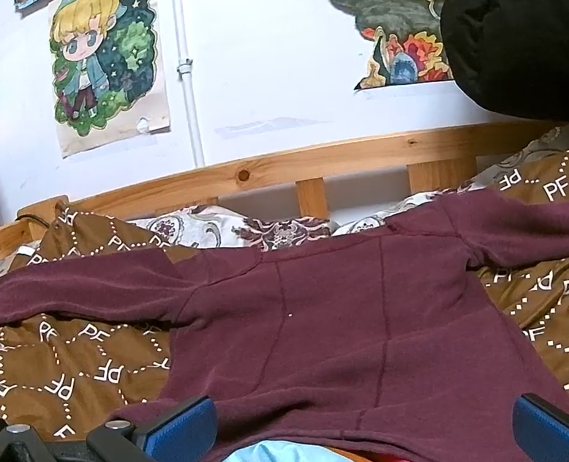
<question>depth of the spot at pixel [222, 80]
(in m)</question>
<answer>0.816 meters</answer>
<question>depth of the spot at pixel [152, 286]
(in m)</question>
<answer>0.572 meters</answer>
<question>depth of the spot at pixel [419, 245]
(in m)</question>
<answer>0.537 meters</answer>
<question>depth of the spot at pixel [566, 454]
(in m)</question>
<answer>0.080 meters</answer>
<question>depth of the spot at pixel [403, 425]
(in m)</question>
<answer>0.272 meters</answer>
<question>depth of the spot at pixel [397, 331]
(in m)</question>
<answer>0.439 meters</answer>
<question>what depth is the spot at pixel [144, 163] at
(in m)</question>
<answer>0.863 meters</answer>
<question>How far would I have to move to get from the spot at pixel [152, 286] to the spot at pixel [403, 425] in a straight line in m?</question>
<answer>0.393 meters</answer>
